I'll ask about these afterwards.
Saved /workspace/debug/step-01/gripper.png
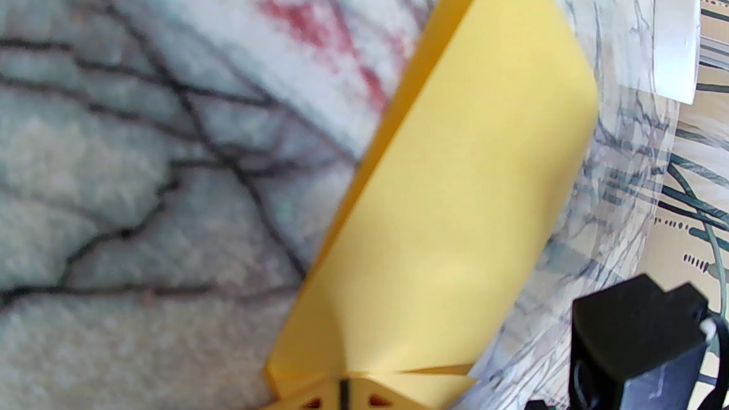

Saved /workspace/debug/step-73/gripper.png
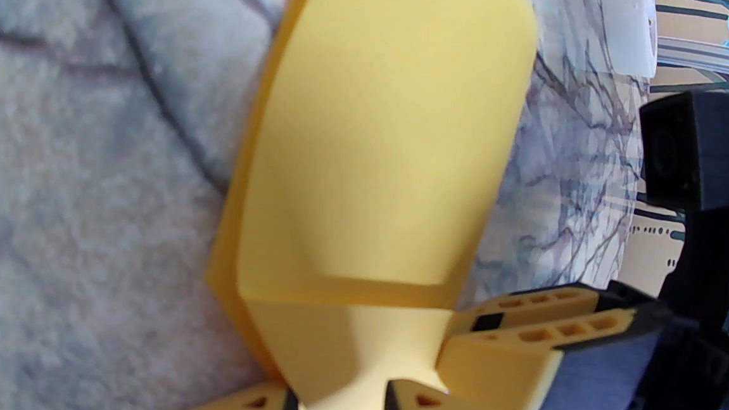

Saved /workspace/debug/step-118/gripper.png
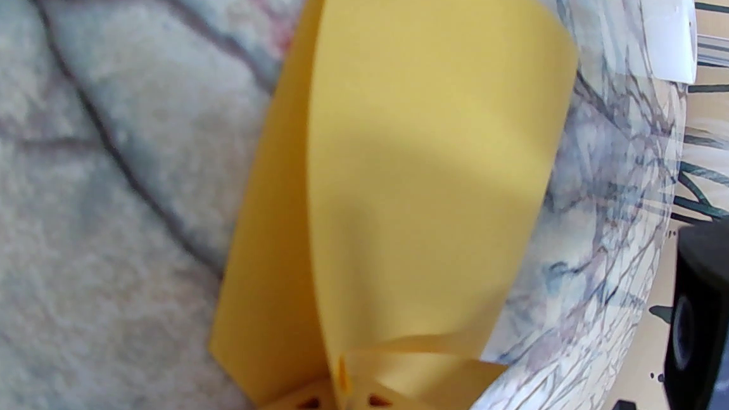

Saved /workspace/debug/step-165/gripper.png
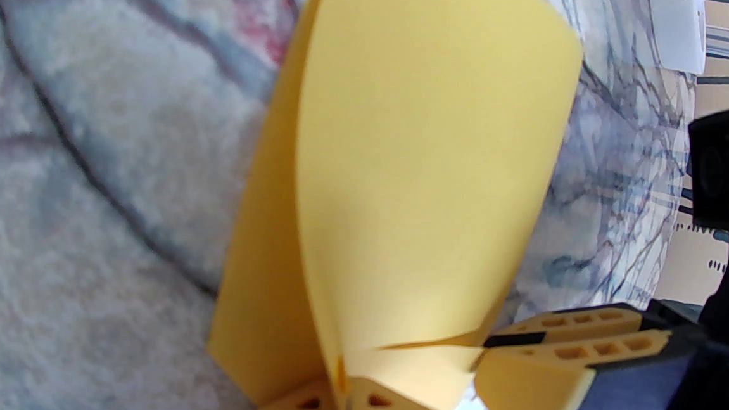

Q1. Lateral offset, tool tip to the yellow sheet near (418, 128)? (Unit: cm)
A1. 2.2 centimeters to the right.

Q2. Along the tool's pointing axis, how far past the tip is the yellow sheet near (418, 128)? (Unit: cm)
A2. 2.2 centimeters more.

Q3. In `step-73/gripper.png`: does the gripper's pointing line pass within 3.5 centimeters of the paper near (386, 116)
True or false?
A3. false

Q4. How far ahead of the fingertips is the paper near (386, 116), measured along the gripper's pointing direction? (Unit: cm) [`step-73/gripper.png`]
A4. Around 3.3 centimeters to go.

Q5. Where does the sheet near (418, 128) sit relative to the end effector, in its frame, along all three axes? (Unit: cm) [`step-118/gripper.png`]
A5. Travel 2.3 centimeters to the right, 5.3 centimeters up and 2.3 centimeters forward.

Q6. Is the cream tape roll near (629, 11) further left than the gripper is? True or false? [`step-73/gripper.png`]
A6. false

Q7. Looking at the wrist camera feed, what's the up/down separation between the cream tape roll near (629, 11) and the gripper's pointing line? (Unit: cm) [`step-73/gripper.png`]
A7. Approximately 9.1 centimeters up.

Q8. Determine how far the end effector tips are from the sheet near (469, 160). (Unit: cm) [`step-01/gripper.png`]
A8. approx 6.3 centimeters

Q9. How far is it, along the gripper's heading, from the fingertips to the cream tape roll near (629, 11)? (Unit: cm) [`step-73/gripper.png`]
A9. 18.9 centimeters forward.

